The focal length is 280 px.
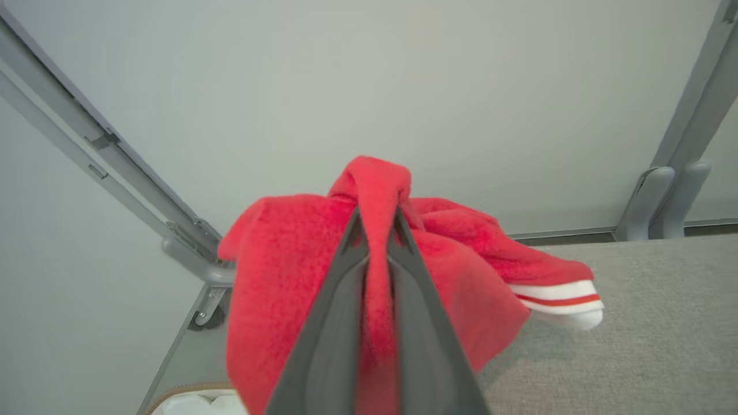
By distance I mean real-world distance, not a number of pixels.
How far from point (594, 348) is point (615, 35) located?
358 mm

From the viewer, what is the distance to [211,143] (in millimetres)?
546

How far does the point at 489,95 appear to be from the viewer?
402mm

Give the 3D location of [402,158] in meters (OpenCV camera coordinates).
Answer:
(0.058, -0.071, 0.500)

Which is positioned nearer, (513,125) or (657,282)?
(657,282)

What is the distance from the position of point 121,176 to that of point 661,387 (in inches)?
31.29

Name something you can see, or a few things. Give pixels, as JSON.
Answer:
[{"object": "red garment", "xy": [277, 288]}]

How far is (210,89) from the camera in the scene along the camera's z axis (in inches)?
18.18

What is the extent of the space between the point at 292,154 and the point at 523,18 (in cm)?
41.3

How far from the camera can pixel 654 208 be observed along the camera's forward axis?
0.479m

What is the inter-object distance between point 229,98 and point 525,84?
461 millimetres

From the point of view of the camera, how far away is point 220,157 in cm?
56.7

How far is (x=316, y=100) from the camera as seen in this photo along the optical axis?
17.72 inches

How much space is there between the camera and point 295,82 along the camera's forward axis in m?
0.435

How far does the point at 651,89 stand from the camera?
1.171 ft

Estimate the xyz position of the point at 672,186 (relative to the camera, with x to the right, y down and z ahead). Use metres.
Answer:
(0.504, -0.020, 0.444)

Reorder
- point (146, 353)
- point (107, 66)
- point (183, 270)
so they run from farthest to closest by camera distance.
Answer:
point (183, 270) → point (146, 353) → point (107, 66)

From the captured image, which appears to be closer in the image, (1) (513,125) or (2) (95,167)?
(1) (513,125)
